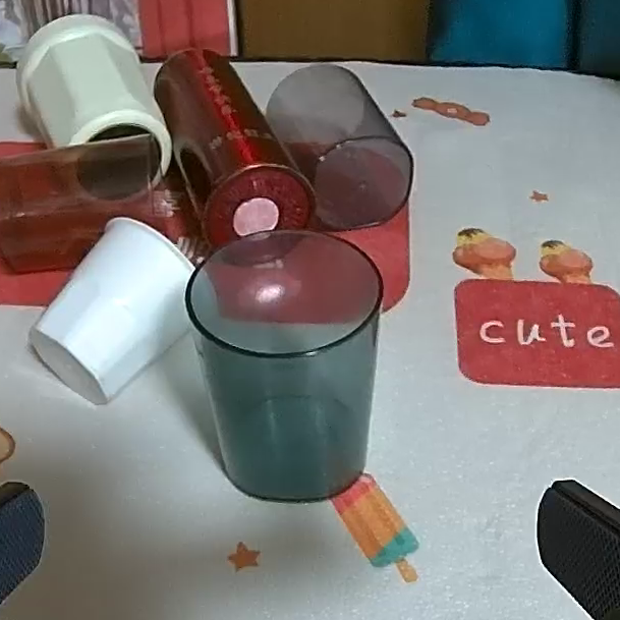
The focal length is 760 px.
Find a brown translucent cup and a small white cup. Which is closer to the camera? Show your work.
Brown translucent cup: pixel (72, 213), depth ≈ 38.2 cm
Small white cup: pixel (114, 310), depth ≈ 32.1 cm
Compare the depths: 32.1 < 38.2
Closer: small white cup
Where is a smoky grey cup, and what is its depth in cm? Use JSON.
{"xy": [337, 146], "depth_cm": 40.0}
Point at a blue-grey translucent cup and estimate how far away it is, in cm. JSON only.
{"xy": [285, 372], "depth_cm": 24.4}
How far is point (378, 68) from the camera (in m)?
0.611
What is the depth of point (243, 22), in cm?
83.0
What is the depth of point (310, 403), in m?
0.258
